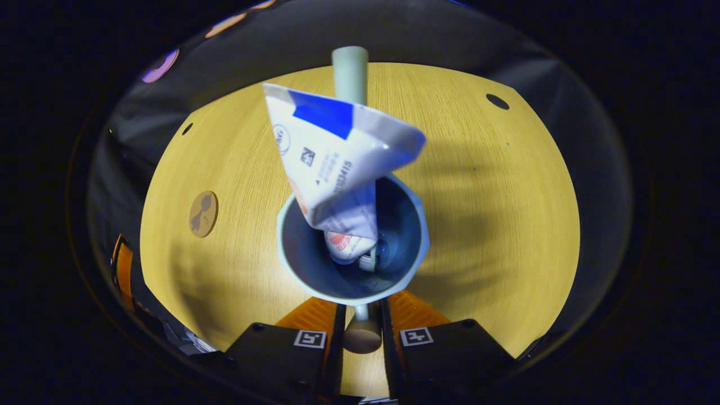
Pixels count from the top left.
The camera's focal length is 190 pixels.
Query: What's the depth to the spot at pixel column 435, row 104, in metres? Round it. Reply in plain English.
Result: The spot at pixel column 435, row 104 appears at a camera distance of 0.23 metres.
Query: Okay, the spot at pixel column 459, row 313 versus the spot at pixel column 241, row 102: which one's closer to the camera? Reply in plain English.
Result: Comparing how far the spot at pixel column 459, row 313 and the spot at pixel column 241, row 102 are from the camera, the nearer is the spot at pixel column 459, row 313.
Query: How far off is the spot at pixel column 319, row 287 from the spot at pixel column 284, row 190, in metres? Round it. Reply in plain English.
Result: Between the spot at pixel column 284, row 190 and the spot at pixel column 319, row 287, the distance is 0.16 metres.
